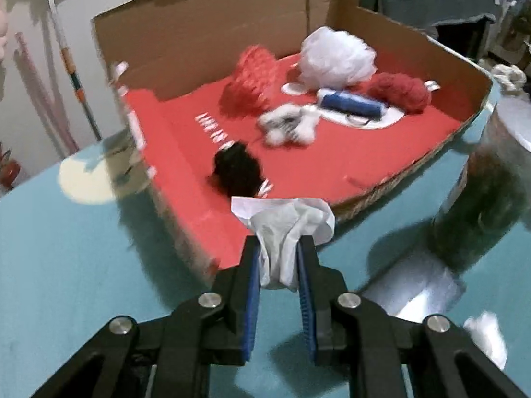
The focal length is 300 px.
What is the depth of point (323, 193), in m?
0.244
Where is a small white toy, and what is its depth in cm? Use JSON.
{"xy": [289, 123], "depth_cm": 28.4}
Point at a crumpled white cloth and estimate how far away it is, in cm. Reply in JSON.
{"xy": [287, 226], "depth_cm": 12.5}
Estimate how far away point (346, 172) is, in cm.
25.9
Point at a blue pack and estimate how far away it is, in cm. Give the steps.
Location: (352, 104)
Opposite edges: (317, 95), (386, 111)
Apparent size = sqrt((386 - 317)^2 + (111 - 95)^2) = 71 px
Actual size: about 7.9 cm
Distance from the camera = focal length * actual size / apparent size = 300 * 7.9 / 71 = 33.4 cm
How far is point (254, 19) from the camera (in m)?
0.347
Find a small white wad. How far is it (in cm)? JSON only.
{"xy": [489, 332], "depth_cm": 13.9}
